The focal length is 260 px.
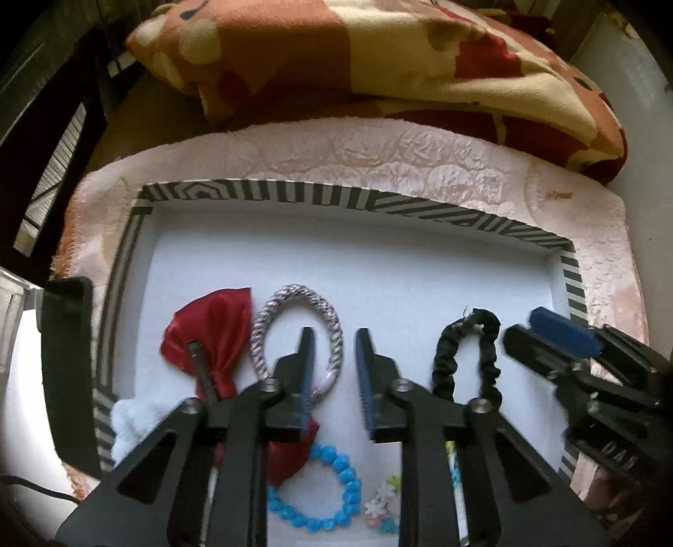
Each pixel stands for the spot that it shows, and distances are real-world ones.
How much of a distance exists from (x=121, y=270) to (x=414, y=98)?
23.4cm

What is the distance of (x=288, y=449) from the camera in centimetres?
10.5

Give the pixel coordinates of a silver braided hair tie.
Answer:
(294, 301)

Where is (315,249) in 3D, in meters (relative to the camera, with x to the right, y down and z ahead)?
(-0.010, -0.015, 0.153)

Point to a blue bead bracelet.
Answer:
[336,491]

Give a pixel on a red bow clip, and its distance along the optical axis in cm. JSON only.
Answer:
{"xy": [212, 337], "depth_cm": 12.1}

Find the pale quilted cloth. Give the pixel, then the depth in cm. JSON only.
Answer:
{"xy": [378, 151], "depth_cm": 16.2}

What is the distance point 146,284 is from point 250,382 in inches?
3.67

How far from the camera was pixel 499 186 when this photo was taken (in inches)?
7.14

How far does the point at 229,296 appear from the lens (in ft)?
0.431

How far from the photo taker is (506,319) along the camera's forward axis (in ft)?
0.508

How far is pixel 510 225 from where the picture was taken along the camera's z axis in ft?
0.475

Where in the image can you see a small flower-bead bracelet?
(380, 503)

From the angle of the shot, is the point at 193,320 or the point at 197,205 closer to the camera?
the point at 193,320

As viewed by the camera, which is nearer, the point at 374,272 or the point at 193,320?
the point at 193,320

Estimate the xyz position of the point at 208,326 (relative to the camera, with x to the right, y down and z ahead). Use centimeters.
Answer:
(-6.4, 2.7, 12.2)

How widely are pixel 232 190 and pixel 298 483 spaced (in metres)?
0.173

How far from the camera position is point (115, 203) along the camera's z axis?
0.465 ft

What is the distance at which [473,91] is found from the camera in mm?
148

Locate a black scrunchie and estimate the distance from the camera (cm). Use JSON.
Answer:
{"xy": [487, 362], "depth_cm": 13.6}

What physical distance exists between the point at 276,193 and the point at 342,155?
5.5 centimetres

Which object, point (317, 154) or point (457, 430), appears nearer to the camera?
point (457, 430)

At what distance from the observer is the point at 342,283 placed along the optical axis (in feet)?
0.492
